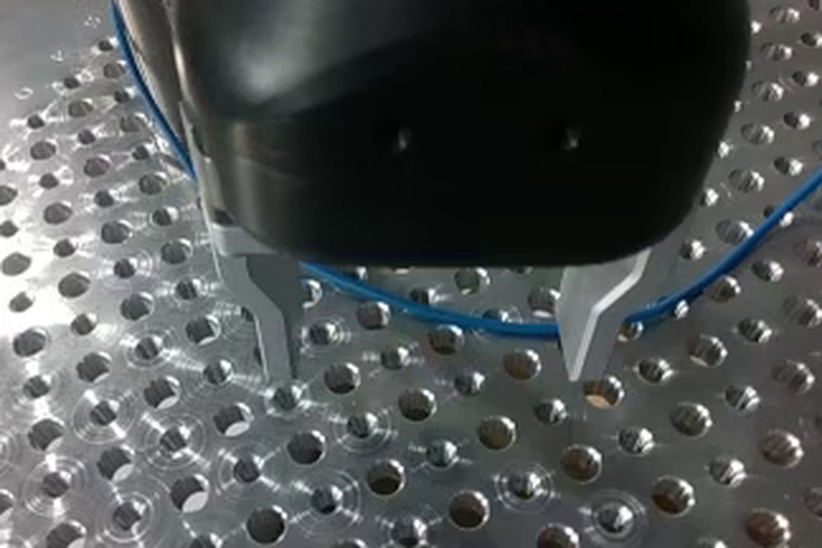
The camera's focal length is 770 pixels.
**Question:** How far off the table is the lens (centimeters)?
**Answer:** The camera is at 16.7 cm.

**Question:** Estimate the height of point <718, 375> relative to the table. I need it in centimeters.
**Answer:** Its height is 0.0 cm.

